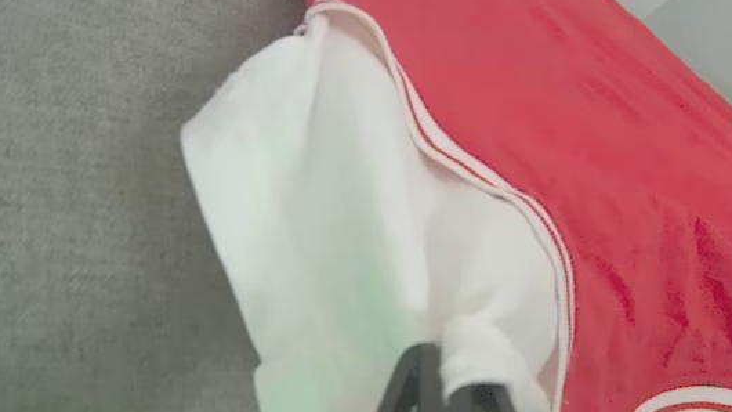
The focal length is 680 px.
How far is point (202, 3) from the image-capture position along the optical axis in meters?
0.261

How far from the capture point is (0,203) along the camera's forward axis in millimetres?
183

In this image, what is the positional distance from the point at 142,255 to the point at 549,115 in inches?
8.82

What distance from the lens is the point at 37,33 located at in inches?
8.48

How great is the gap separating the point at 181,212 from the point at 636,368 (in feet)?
0.677

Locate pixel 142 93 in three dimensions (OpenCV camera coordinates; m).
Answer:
(-0.068, -0.034, 0.225)

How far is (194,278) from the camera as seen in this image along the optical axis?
201 mm

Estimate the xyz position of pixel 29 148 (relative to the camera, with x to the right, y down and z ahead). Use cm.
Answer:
(-8.9, -1.5, 19.5)

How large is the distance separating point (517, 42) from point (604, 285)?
0.148 metres

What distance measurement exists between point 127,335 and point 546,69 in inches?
10.60

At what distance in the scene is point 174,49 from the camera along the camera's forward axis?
0.241 meters

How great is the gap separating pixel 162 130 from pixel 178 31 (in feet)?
0.144

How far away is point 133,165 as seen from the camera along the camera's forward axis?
0.210 meters

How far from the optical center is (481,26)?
0.355 meters

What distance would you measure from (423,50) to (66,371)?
0.203 meters

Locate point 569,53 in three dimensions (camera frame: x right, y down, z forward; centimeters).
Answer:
(11.8, -8.9, 39.3)

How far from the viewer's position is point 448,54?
323 mm

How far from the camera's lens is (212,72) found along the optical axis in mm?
245
